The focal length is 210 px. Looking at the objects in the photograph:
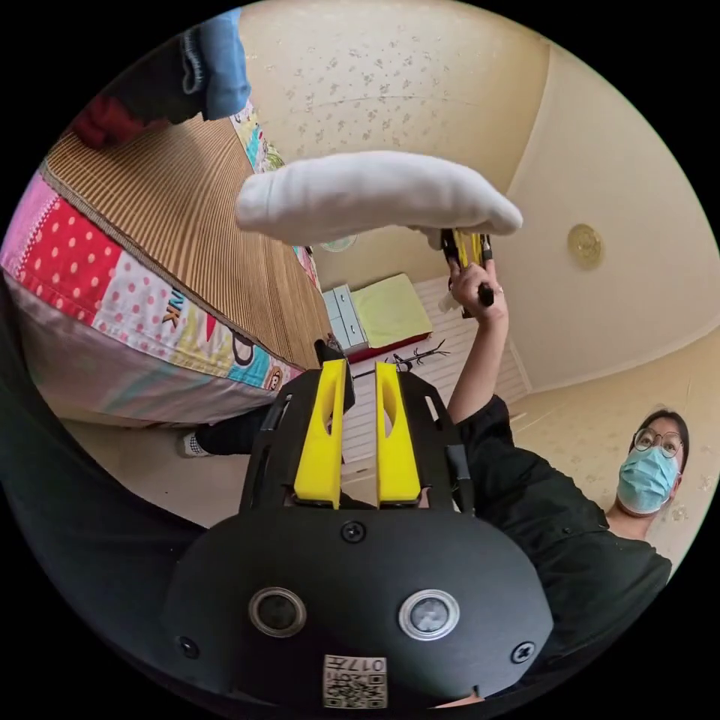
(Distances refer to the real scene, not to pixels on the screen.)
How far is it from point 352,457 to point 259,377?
3242mm

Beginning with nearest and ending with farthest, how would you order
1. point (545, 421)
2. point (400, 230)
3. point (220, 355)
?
point (220, 355) → point (545, 421) → point (400, 230)

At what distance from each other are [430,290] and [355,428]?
9.540 feet

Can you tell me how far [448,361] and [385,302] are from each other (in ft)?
4.908

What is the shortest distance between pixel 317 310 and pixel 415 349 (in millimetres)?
2353

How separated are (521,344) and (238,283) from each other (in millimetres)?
4331

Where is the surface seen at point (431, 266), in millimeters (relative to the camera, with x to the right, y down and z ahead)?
(1268, -1868, 3514)

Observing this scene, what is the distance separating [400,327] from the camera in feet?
10.729

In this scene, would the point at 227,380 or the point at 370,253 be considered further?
the point at 370,253

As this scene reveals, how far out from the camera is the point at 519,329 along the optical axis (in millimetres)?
3204

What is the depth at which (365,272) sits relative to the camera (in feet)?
10.522

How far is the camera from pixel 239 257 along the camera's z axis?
0.468m

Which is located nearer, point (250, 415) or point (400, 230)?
point (250, 415)

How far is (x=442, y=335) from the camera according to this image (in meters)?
3.621

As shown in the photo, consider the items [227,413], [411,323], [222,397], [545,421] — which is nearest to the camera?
[222,397]

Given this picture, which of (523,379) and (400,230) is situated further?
(523,379)

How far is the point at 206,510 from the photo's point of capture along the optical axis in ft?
2.415

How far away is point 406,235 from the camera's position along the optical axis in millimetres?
2649

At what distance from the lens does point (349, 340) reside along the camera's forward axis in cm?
304.3

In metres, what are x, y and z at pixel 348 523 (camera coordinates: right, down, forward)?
(-0.004, 0.042, 0.048)

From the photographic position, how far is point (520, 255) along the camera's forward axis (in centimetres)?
243.4

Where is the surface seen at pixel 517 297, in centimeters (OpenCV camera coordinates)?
(264.9, -121.6, 294.1)

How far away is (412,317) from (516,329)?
2.039 metres
